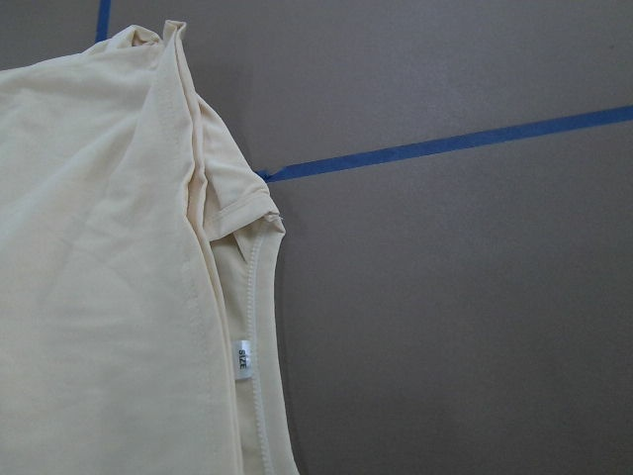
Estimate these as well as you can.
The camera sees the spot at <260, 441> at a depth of 0.23 m.
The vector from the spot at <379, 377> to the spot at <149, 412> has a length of 0.12 m.
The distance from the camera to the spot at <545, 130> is 0.28 m.
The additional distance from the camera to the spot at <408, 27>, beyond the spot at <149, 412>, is 0.09 m.
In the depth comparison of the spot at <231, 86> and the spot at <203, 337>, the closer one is the spot at <203, 337>.
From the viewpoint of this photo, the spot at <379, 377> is 0.24 m away.
